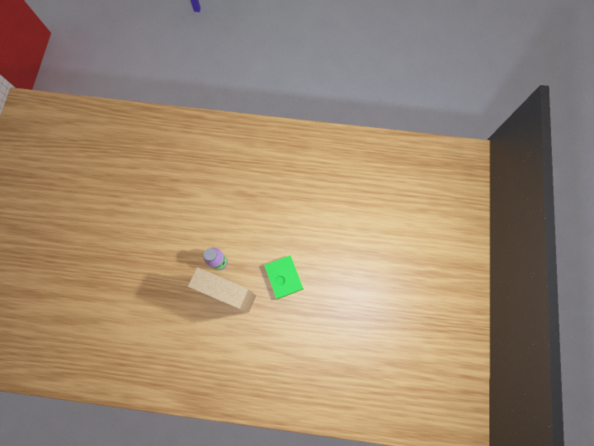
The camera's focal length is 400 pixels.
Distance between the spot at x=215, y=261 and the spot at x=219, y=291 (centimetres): 12.1
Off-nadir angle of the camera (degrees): 15
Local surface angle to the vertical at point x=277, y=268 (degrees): 90
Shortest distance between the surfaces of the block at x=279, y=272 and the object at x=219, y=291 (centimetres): 4.7
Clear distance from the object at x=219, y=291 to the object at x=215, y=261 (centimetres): 2.0
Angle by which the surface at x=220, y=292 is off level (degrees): 0
